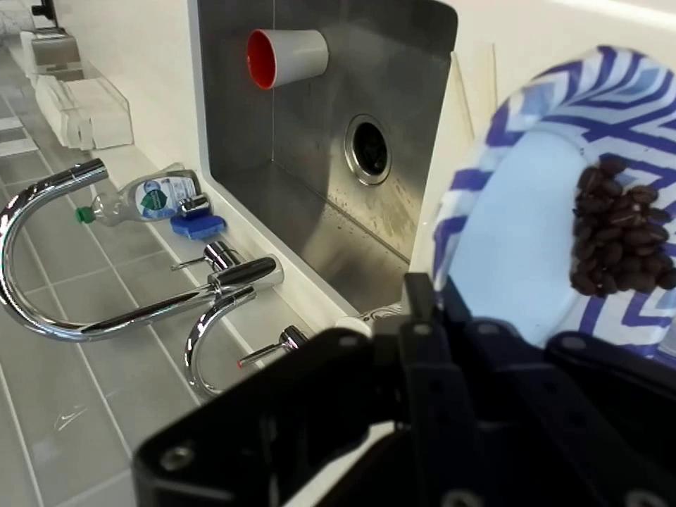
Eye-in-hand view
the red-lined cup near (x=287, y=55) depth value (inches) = 32
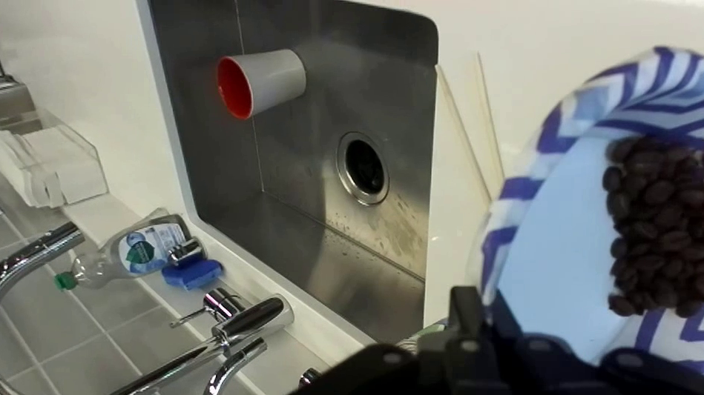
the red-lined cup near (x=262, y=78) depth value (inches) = 32
